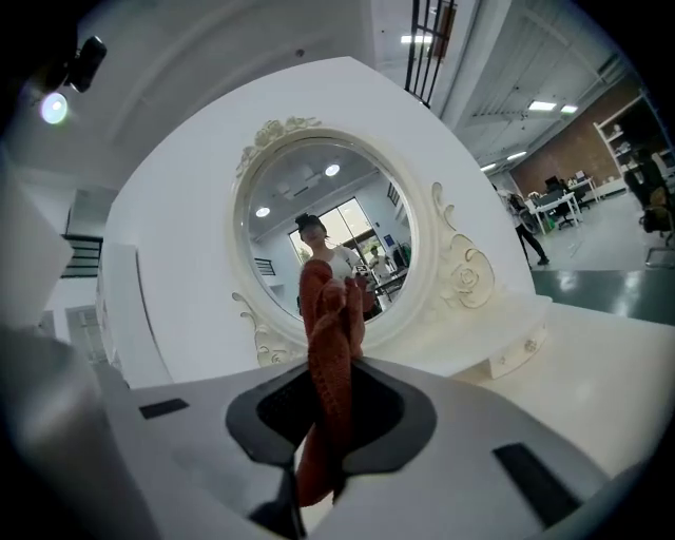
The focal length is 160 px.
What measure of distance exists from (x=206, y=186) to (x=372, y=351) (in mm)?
760

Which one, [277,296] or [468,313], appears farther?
[277,296]

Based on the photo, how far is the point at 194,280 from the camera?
44.7 cm

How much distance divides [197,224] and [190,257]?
0.124 metres

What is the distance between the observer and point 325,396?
0.230ft

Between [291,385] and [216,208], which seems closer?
[291,385]

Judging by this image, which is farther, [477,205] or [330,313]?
[477,205]

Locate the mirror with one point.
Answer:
[322,233]

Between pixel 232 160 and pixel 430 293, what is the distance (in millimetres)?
727

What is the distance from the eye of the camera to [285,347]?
0.370 meters

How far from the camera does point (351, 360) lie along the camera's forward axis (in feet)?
0.284

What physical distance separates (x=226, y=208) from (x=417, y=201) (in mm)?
515

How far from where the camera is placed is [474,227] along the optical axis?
0.980 ft

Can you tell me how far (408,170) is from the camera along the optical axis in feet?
1.029

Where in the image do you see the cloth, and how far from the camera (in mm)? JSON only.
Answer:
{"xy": [328, 368], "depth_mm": 76}

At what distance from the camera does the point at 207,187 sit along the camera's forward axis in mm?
443

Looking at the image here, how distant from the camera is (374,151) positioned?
333 mm

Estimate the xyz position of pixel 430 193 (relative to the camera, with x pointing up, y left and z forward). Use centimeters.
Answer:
(17.8, -20.6, 30.7)

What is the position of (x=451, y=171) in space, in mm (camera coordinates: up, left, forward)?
(263, -292, 319)
